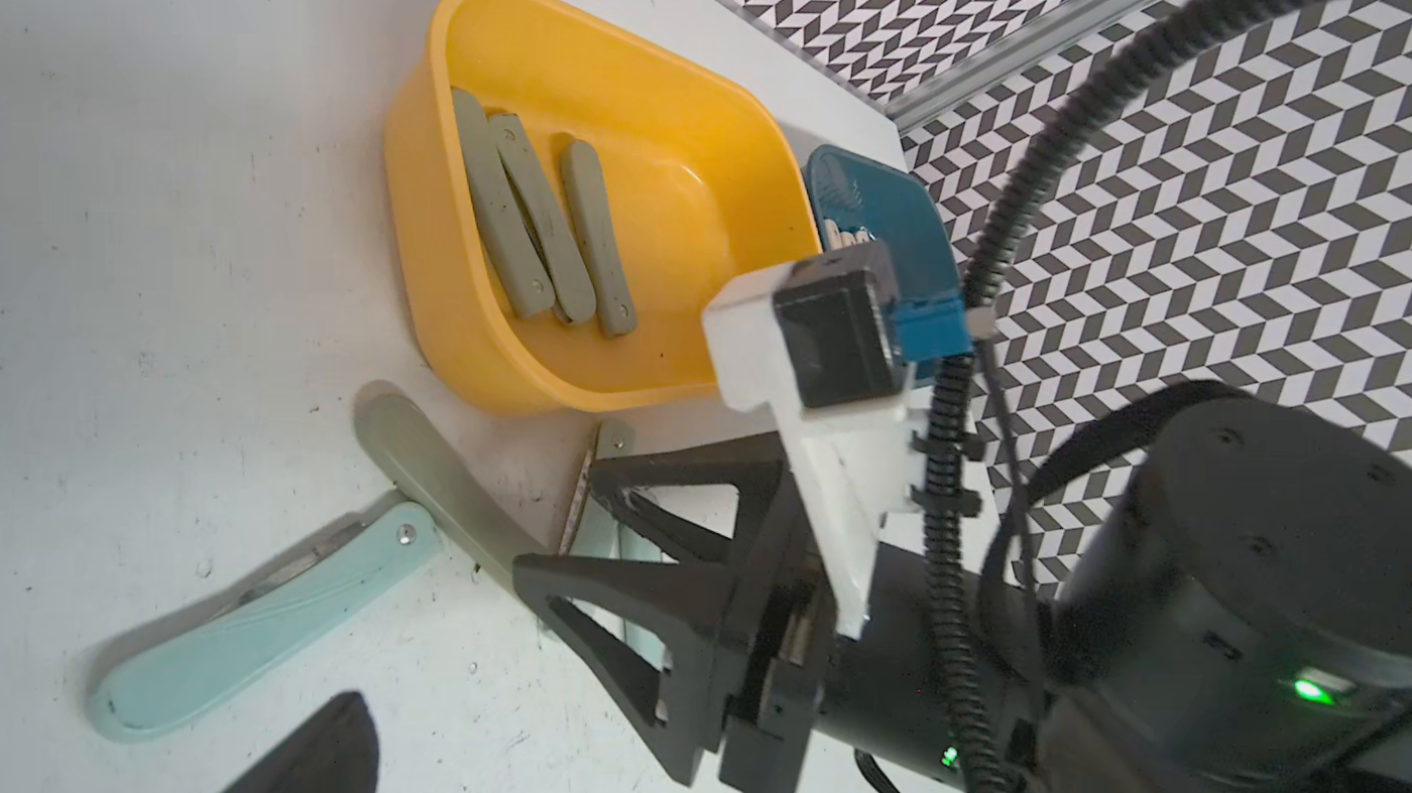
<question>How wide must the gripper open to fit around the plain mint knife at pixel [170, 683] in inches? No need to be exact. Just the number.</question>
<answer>1</answer>
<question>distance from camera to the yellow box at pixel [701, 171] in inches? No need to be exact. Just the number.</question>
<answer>18</answer>
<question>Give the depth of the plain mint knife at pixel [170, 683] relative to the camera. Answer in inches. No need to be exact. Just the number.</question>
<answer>7</answer>
